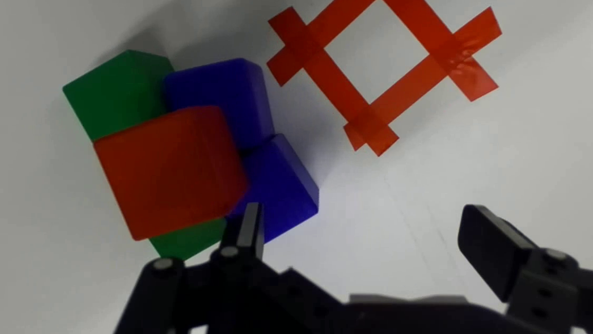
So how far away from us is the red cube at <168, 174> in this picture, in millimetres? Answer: 158
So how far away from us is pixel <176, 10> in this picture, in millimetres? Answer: 241
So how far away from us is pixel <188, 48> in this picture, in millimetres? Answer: 245
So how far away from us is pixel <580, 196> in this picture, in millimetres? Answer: 243
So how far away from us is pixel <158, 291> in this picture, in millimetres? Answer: 94
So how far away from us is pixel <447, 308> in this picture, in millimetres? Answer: 86
